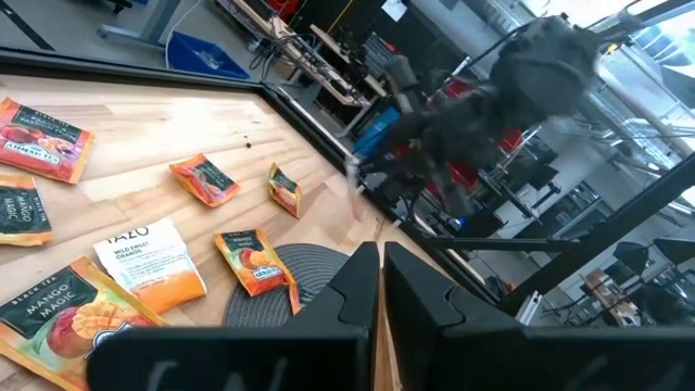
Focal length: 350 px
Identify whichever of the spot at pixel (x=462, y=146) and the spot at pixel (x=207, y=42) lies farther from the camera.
The spot at pixel (x=207, y=42)

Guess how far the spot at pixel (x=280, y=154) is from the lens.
Approximately 61.5 cm

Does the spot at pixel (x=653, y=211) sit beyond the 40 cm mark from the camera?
Yes

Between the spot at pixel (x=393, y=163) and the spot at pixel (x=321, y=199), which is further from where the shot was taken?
The spot at pixel (x=321, y=199)

